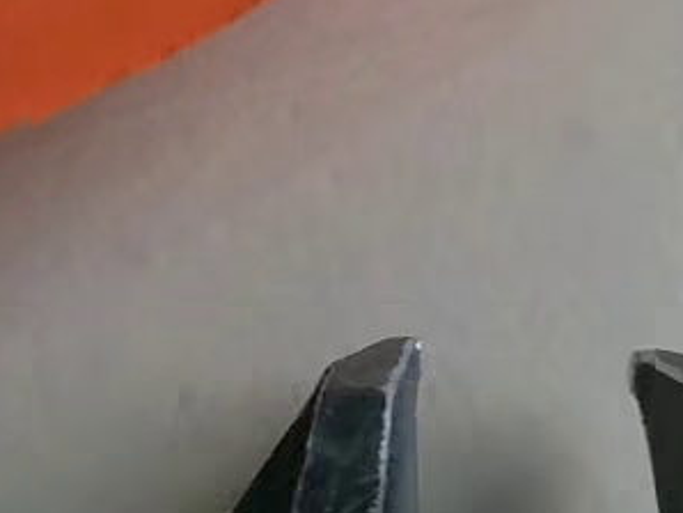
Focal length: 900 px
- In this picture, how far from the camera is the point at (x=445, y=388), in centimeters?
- 11.9 centimetres or so.
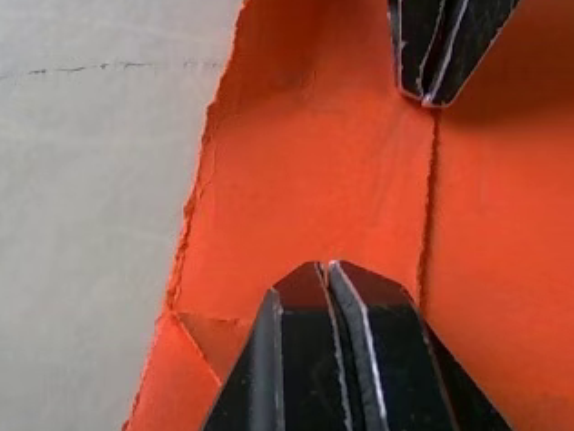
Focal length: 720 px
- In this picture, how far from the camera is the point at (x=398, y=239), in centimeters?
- 10.8 centimetres or so.
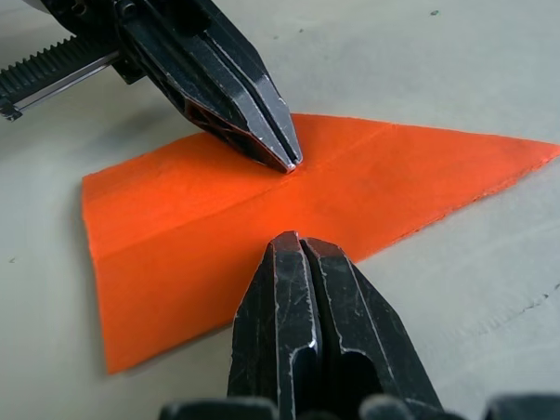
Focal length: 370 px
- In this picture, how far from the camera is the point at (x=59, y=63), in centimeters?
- 12.1 centimetres or so.
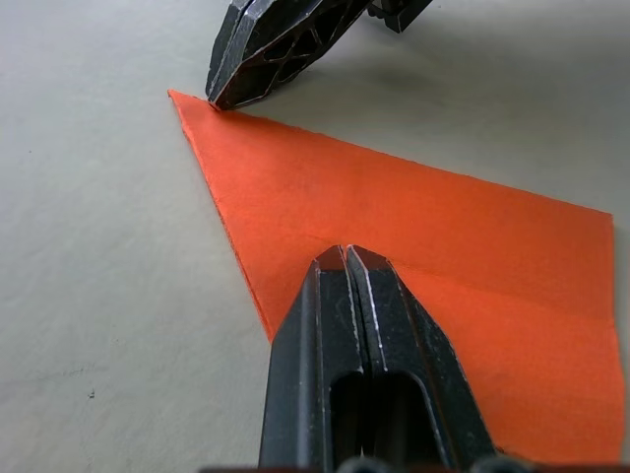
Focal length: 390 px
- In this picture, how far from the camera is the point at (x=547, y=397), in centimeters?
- 8.6 centimetres or so.
